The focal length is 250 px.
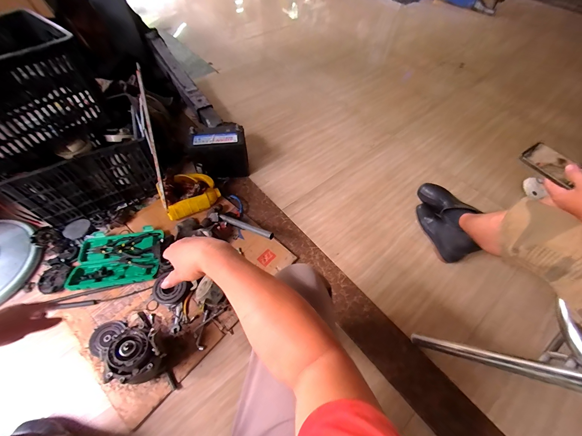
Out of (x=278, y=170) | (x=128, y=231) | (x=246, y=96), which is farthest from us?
(x=246, y=96)

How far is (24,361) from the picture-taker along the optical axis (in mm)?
746

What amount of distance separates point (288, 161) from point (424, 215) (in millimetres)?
690

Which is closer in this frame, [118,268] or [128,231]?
[118,268]

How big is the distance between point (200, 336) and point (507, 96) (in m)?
2.441

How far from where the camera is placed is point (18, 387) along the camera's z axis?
719 mm

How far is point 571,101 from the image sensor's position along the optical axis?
69.23 inches

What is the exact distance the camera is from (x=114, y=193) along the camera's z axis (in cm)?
104.9

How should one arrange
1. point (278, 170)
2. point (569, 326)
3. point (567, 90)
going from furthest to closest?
point (567, 90) → point (278, 170) → point (569, 326)

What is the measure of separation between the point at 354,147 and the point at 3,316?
1.370 metres

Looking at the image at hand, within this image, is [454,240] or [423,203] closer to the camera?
[454,240]

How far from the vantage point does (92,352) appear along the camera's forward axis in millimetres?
785

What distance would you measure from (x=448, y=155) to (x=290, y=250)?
1.044 meters

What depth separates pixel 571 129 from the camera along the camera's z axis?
1484 millimetres

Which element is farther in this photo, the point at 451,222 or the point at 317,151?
the point at 317,151

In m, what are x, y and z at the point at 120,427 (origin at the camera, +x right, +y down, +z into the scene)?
(-0.471, 0.580, 0.702)

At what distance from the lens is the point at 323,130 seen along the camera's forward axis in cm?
147.8

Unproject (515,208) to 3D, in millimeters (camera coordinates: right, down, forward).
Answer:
(495, -22, 559)

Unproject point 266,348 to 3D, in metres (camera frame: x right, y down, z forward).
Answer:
(-0.033, 0.172, 0.335)

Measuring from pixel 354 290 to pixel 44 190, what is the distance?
112.6cm

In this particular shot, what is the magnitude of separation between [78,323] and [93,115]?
73.5 centimetres

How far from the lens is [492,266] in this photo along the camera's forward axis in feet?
3.327

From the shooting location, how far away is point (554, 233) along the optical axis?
496 millimetres
